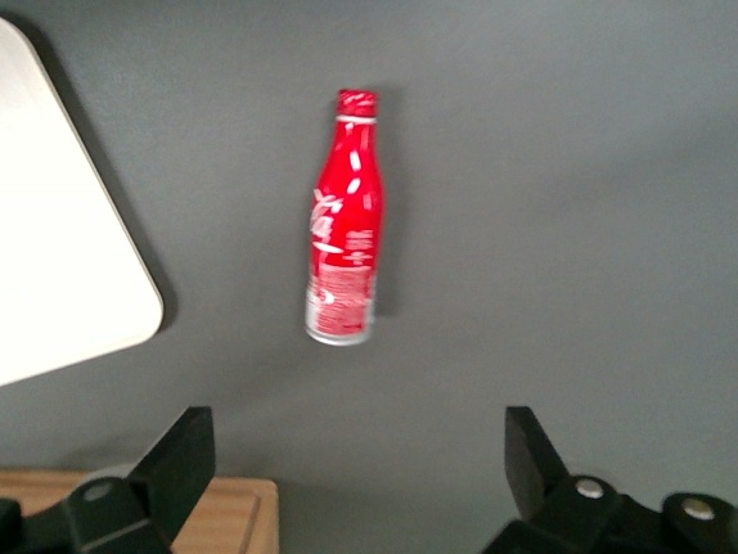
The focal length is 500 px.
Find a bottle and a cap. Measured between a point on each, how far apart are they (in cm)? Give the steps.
Bottle: pixel (346, 206), depth ≈ 33.3 cm
Cap: pixel (358, 103), depth ≈ 32.6 cm
Difference in the image plane ≈ 6.8 cm
Depth difference = 33.3 - 32.6 = 0.7 cm
Straight-line distance = sqrt(difference in the image plane^2 + depth difference^2) = sqrt(6.8^2 + 0.7^2) = 6.8 cm
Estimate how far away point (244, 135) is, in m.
0.36
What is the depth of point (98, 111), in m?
0.35
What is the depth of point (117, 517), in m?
0.09
